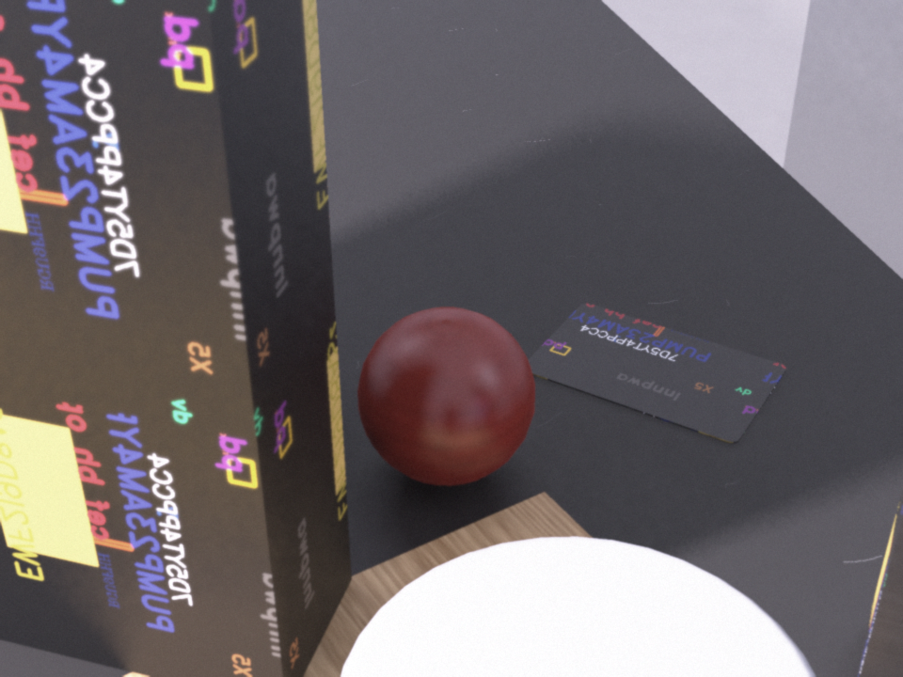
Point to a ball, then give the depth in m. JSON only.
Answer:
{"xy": [446, 396], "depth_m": 0.400}

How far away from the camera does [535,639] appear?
0.196 meters

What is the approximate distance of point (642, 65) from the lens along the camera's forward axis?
72.9 centimetres

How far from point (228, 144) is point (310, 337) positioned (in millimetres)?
77

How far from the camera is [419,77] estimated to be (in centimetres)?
71.5

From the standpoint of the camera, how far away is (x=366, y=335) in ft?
1.674

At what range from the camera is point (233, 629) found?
0.346 m

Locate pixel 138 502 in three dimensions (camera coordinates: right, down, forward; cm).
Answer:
(-7.9, 4.1, 32.8)

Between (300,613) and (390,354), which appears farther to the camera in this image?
(390,354)

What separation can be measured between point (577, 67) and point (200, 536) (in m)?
0.466

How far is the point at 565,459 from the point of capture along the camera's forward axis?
448mm

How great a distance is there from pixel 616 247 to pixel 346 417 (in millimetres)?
162

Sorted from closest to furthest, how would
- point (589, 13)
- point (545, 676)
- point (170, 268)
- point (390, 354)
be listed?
point (545, 676) < point (170, 268) < point (390, 354) < point (589, 13)

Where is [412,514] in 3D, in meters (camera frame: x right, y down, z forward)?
(-0.013, 0.058, 0.425)

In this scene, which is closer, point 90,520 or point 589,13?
point 90,520

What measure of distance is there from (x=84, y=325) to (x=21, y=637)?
4.89 inches

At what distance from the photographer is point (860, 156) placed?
1.826 meters

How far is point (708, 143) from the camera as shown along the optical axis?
64.8cm
